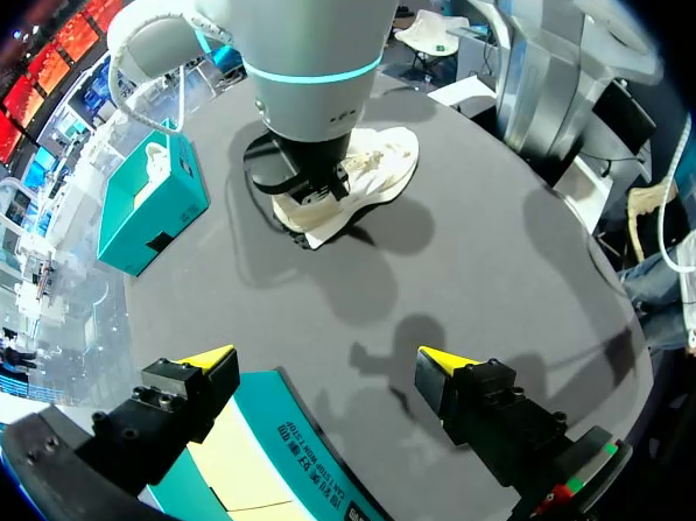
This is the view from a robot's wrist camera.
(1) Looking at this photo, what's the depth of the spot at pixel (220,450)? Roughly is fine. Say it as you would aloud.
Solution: nine inches
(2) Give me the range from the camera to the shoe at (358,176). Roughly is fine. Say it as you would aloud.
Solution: fourteen inches
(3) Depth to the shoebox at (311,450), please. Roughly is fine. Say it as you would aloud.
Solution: ten inches
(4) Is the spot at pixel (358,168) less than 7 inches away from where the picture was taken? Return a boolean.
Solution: false
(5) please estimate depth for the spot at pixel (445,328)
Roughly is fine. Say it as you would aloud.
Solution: thirteen inches
